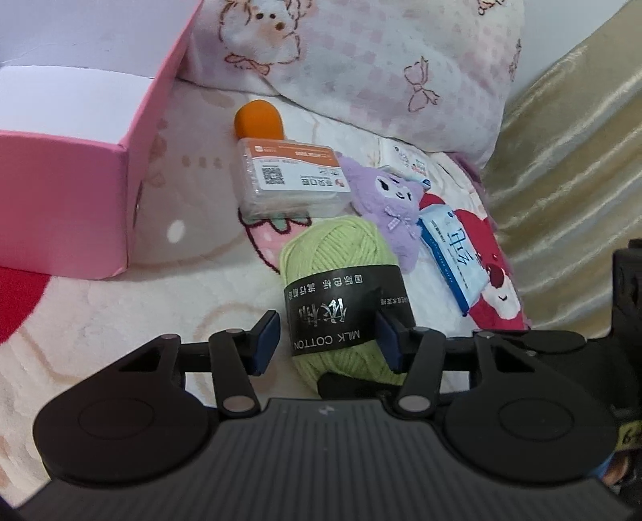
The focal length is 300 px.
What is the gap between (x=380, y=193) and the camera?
260 millimetres

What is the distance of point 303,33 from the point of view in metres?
0.248

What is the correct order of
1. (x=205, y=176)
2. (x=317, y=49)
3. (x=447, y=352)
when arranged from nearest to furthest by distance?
(x=447, y=352), (x=205, y=176), (x=317, y=49)

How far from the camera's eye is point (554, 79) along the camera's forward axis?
546 millimetres

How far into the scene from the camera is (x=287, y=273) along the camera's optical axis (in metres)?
0.166

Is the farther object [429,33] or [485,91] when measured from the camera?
[485,91]

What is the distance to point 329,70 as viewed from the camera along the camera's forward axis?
11.29 inches

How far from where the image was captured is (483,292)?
33.1 centimetres

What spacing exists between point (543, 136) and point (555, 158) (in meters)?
0.070

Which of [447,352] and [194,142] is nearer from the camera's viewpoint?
[447,352]

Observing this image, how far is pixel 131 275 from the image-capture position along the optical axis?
5.84 inches

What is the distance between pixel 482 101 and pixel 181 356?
49.2 cm

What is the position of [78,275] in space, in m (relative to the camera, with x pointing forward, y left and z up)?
(0.124, 0.136, -0.016)

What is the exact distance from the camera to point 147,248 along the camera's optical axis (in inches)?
6.37

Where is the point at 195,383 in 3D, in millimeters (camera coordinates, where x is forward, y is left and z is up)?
(139, 69, -74)

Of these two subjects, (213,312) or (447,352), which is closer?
(447,352)

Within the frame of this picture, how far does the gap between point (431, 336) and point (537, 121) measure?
84.2 cm

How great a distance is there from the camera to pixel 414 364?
0.078 m

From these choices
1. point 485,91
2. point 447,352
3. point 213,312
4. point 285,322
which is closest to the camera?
point 447,352

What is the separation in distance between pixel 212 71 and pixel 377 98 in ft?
0.637

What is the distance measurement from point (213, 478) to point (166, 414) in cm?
2.1

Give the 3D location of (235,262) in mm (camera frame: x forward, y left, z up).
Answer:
(192, 58, -10)
